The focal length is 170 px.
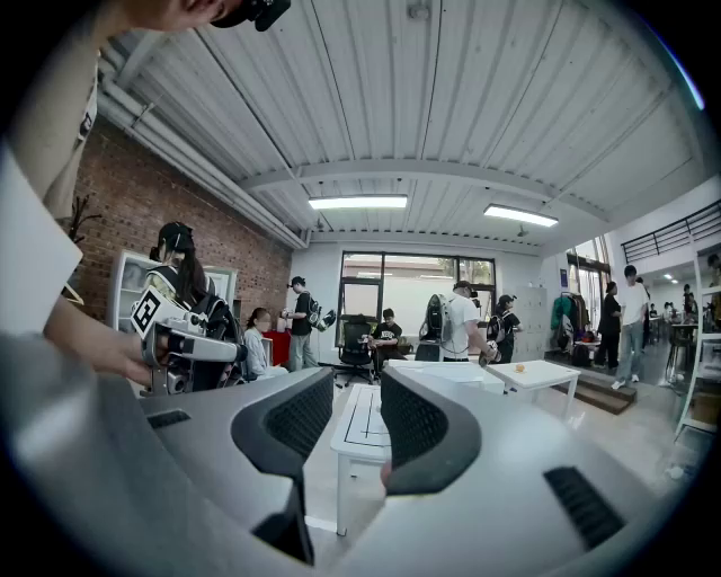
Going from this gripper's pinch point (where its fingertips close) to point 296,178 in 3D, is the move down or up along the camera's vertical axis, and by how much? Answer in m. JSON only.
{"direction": "up", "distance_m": 1.331}

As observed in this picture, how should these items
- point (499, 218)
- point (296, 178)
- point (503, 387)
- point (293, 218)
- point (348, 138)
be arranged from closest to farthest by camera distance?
point (503, 387) < point (348, 138) < point (296, 178) < point (499, 218) < point (293, 218)

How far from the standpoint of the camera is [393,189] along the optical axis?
2174 mm

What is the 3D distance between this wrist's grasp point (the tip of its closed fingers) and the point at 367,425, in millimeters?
767

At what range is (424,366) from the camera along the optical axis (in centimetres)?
74.2

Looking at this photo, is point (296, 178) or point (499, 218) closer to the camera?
point (296, 178)

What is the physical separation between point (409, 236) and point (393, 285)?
3.687 feet

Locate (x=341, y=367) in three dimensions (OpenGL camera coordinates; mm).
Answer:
(-394, -1686, -3320)

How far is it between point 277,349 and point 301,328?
59.3 cm

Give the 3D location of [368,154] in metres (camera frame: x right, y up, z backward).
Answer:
(0.088, 1.464, -1.623)

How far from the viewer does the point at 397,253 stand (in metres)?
3.786

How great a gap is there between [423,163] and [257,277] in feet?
9.801

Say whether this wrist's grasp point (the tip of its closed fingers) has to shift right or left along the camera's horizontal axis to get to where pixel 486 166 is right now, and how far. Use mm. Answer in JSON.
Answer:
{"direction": "right", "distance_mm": 1424}

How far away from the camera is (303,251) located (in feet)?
12.573

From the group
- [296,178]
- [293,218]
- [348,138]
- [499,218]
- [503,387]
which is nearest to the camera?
[503,387]

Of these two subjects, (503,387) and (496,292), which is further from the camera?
(496,292)

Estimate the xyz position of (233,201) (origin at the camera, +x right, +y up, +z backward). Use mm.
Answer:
(-1700, 1142, -1831)

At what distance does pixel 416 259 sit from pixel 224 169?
386.2 centimetres

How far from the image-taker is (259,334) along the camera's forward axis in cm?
154.4

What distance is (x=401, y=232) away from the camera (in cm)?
345.3

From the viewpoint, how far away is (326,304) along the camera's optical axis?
366.8 centimetres

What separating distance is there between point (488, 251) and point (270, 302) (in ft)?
15.892

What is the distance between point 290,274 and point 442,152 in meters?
3.616

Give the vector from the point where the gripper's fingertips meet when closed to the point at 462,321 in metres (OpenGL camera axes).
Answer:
(0.903, -0.259, -1.257)

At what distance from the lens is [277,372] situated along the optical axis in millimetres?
1666

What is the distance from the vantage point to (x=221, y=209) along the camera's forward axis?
1.833 m

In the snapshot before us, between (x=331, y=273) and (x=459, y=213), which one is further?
(x=331, y=273)
